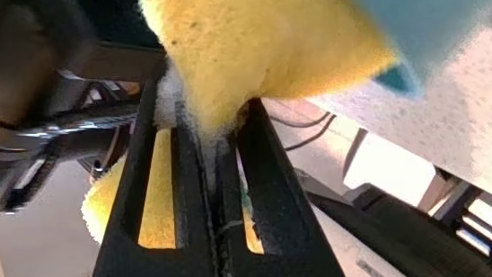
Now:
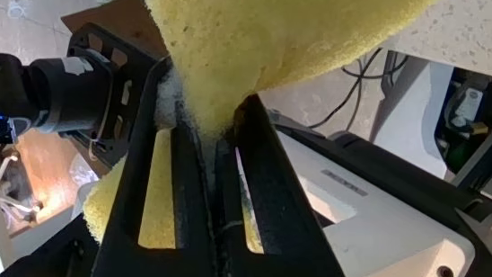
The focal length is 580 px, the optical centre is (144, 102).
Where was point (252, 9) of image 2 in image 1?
moved
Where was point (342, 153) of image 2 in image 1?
[373, 232]
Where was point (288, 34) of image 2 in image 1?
moved
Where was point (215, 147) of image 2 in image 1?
on the gripper
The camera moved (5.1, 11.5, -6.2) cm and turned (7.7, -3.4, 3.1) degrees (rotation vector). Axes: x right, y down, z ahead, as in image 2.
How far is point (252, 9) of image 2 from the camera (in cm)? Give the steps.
Match in image 1: it moved, so can't triangulate
Depth by eye ≈ 10.9 cm
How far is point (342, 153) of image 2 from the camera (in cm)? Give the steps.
Match in image 1: (373, 232)
Lens distortion: small
With the camera's turn undone = (373, 232) rotated by (-7.7, 3.4, -3.1) degrees = (433, 307)
Shift in y = 307 − 153 = 154 px
Pixels from centre = 307 − 102 = 205 px
Depth = (focal length × move down − pixels from centre × move ahead) / shift = (580 × 11.5 − 205 × (-6.2)) / 154 = (6670 − (-1271)) / 154 = 7941 / 154 = 51.6 cm
